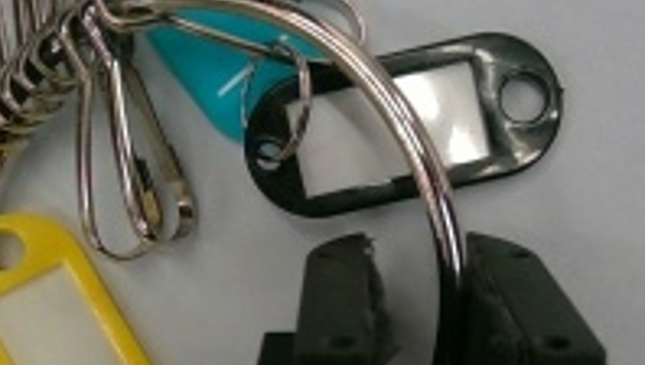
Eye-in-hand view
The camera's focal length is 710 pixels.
The spot at (255, 158) lies at roughly 11 cm from the camera.
In this image, the depth of the spot at (144, 21) is roughly 10 cm.
In this image, the depth of the spot at (601, 79) is roughly 11 cm.
